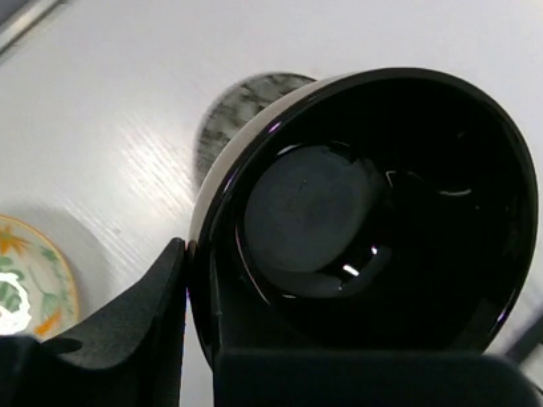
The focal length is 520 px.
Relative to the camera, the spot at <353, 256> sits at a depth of 20.0 cm.
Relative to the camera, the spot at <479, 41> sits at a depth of 44.2 cm.
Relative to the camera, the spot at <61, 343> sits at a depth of 7.1 cm.
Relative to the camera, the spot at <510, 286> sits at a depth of 17.7 cm.
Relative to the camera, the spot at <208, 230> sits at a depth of 12.6 cm.
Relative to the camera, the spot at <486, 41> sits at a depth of 44.3 cm.
